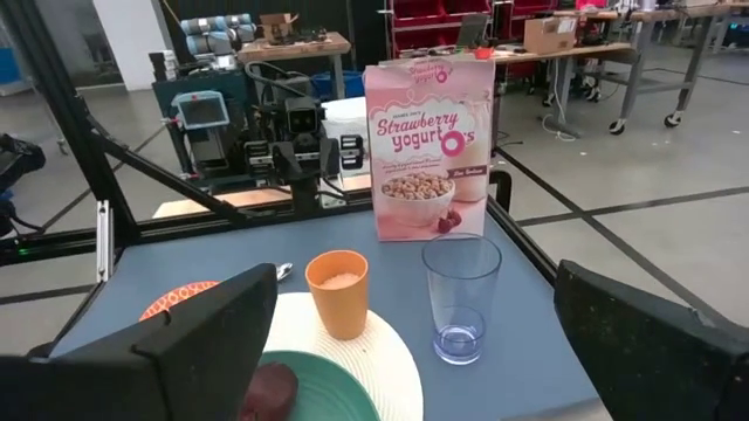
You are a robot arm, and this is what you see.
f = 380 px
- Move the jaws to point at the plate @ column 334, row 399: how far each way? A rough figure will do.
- It needs 6 centimeters left and 28 centimeters down.
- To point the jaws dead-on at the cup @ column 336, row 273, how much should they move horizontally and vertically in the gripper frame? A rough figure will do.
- The gripper should go 7 centimeters left and 20 centimeters down.
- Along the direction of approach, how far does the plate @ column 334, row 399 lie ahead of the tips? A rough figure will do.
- Around 22 centimeters forward.
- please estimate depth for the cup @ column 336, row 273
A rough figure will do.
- I'd say 52 centimeters.
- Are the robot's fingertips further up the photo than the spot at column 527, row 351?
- Yes.
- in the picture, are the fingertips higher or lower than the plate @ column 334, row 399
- In the picture, the fingertips appear higher than the plate @ column 334, row 399.
